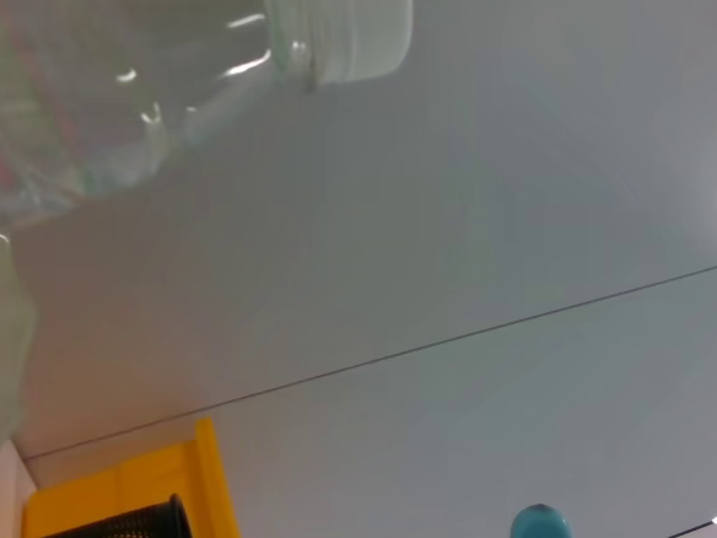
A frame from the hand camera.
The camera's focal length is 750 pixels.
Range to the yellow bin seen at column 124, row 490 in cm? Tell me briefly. Somewhere near 46.2 cm.
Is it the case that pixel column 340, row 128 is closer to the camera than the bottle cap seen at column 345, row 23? no
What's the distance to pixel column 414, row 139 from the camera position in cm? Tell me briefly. That's 44.9 cm.
